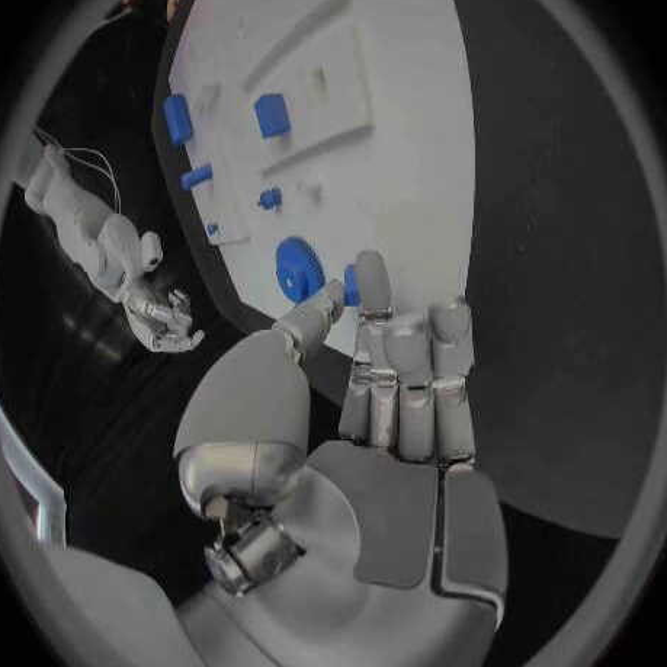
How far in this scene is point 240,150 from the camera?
151 millimetres

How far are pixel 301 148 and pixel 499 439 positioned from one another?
0.823 ft

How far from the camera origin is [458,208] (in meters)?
0.083

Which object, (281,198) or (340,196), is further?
(281,198)

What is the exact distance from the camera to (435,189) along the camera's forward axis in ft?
0.281

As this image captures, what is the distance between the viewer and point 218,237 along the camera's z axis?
271 mm

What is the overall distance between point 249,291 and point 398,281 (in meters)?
0.283

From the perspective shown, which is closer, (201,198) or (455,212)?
(455,212)

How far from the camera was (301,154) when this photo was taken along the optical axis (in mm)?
123

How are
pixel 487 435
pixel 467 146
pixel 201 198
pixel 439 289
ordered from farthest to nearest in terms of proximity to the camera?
1. pixel 201 198
2. pixel 487 435
3. pixel 439 289
4. pixel 467 146

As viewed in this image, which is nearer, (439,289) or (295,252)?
(439,289)

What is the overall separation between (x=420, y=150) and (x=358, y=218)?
5.6cm

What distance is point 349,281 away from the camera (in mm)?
135

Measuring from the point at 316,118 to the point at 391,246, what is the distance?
0.081 meters

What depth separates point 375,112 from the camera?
0.080m

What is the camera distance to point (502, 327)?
98mm

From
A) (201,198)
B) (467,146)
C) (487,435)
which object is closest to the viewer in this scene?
(467,146)

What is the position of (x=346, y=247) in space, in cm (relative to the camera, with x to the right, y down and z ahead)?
(1.0, -5.3, 14.7)

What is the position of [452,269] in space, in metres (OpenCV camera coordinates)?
(0.070, -0.030, 0.102)

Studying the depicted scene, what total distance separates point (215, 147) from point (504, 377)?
328 mm

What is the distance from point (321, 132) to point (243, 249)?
20.9 centimetres

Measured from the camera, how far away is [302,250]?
0.545 ft

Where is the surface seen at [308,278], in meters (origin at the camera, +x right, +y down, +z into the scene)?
(-0.022, -0.040, 0.176)
